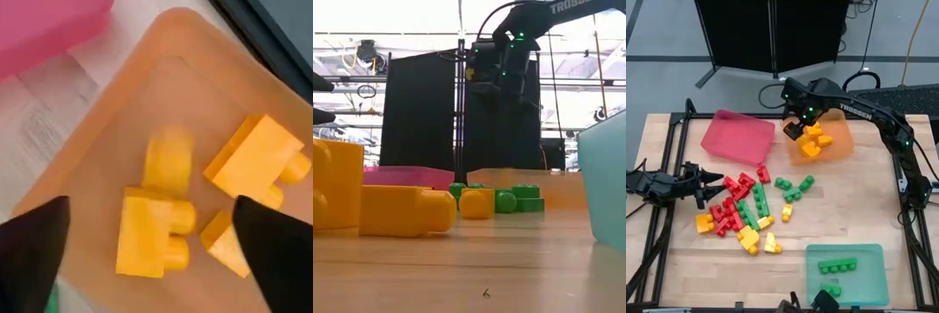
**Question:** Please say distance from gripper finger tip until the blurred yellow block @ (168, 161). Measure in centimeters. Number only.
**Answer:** 12.2

